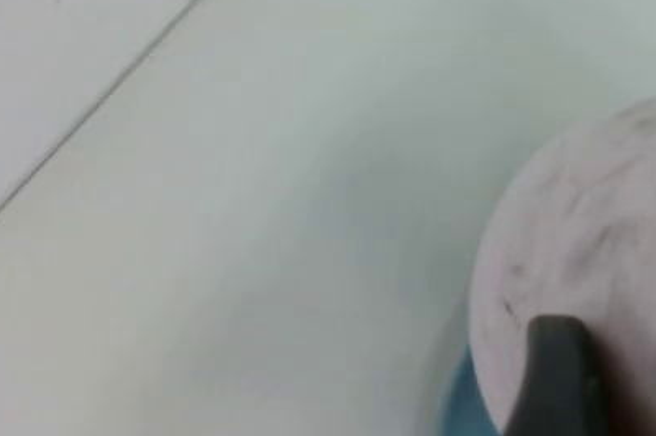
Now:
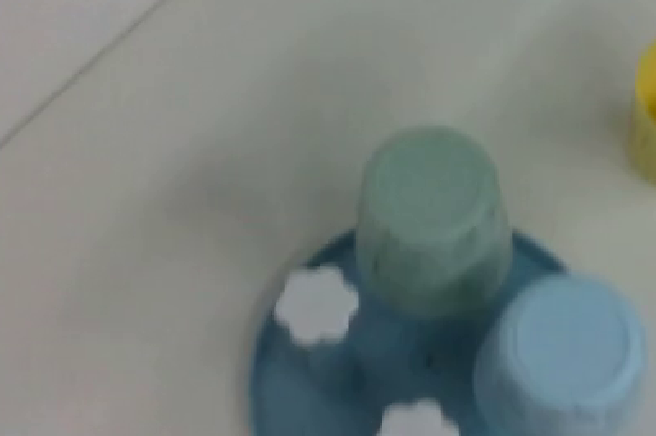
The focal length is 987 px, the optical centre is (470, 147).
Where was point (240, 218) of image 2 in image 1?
[427, 176]
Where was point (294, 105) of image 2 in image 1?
[486, 20]
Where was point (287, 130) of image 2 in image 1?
[480, 54]
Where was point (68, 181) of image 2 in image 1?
[203, 122]
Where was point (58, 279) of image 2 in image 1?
[203, 256]
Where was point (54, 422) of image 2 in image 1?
out of view
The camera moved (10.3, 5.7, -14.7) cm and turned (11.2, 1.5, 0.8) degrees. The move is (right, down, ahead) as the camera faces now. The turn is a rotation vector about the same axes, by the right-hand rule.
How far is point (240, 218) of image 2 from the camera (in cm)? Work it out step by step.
In image 1: (427, 176)
Lens distortion: small
With the camera's turn undone = (427, 176) rotated by (-11.2, -1.5, -0.8) degrees = (401, 374)
Parallax in x = 401 - 240 = 161 px
Pixels from centre = 401 - 470 = -69 px
Depth = (focal length · move right - pixels from centre · move ahead) / parallax = (987 · 10.3 - (-69) · (-14.7)) / 161 = (10166.1 - 1014.3) / 161 = 9151.8 / 161 = 56.8 cm
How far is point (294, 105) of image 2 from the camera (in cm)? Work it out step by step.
In image 1: (486, 20)
Lens distortion: small
With the camera's turn undone = (486, 20) rotated by (-11.2, -1.5, -0.8) degrees = (460, 214)
Parallax in x = 460 - 294 = 166 px
Pixels from centre = 460 - 470 = -10 px
Depth = (focal length · move right - pixels from centre · move ahead) / parallax = (987 · 10.3 - (-10) · (-14.7)) / 166 = (10166.1 - 147) / 166 = 10019.1 / 166 = 60.4 cm
